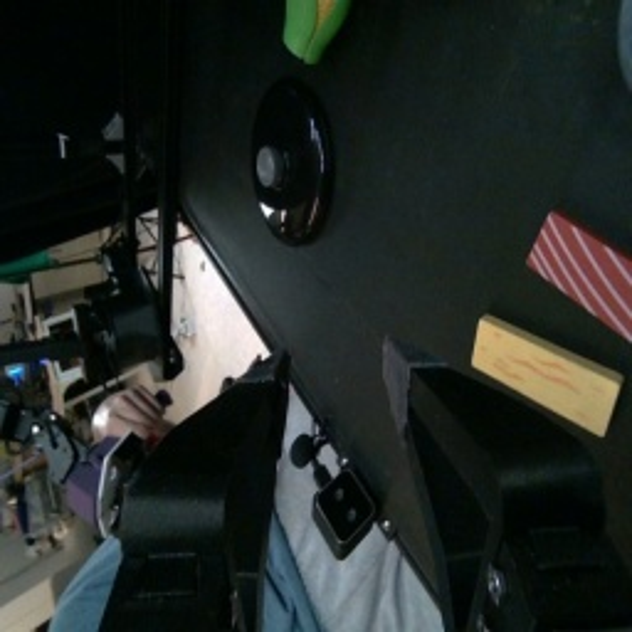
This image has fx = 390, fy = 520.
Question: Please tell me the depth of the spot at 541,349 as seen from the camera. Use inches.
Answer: The depth is 8.5 in.

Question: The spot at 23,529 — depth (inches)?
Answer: I'd say 123.4 in.

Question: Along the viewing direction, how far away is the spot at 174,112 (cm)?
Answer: Looks like 52.0 cm.

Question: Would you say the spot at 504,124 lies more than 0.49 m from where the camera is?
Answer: No.

